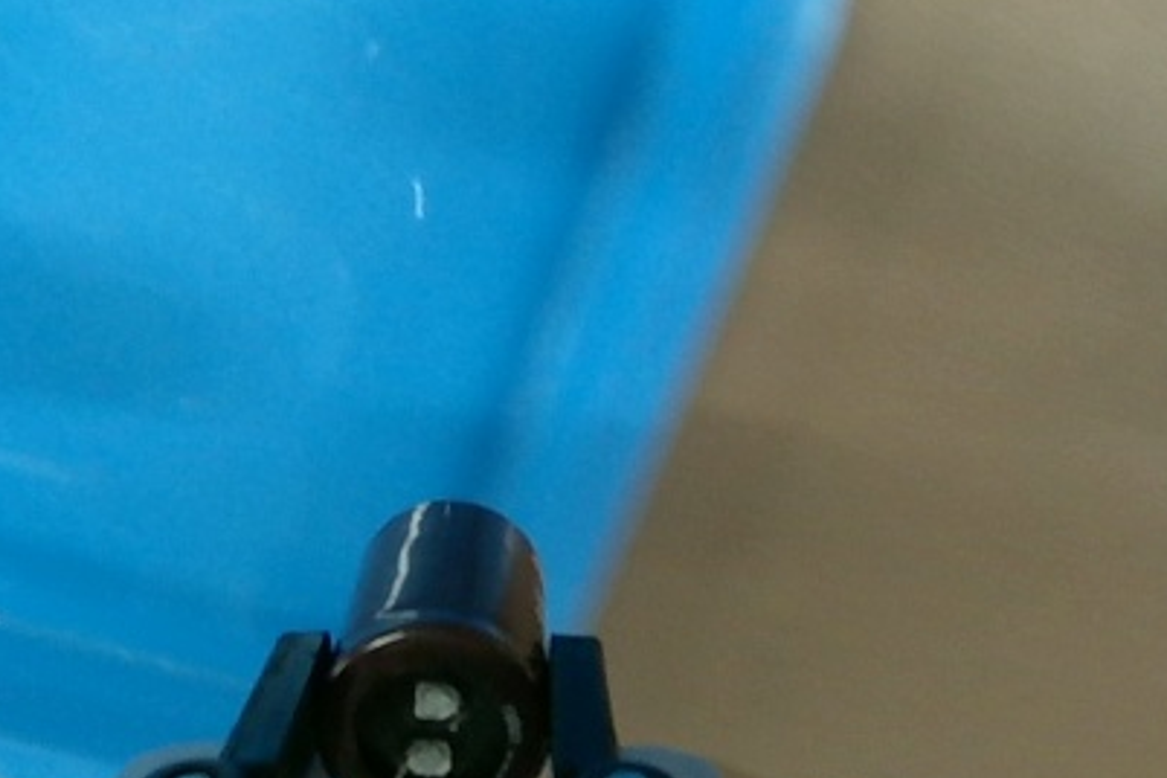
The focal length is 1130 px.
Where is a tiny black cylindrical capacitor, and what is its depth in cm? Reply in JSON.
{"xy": [433, 657], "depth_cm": 14.2}
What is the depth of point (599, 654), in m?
0.153
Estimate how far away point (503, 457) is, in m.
0.276
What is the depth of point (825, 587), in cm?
29.9
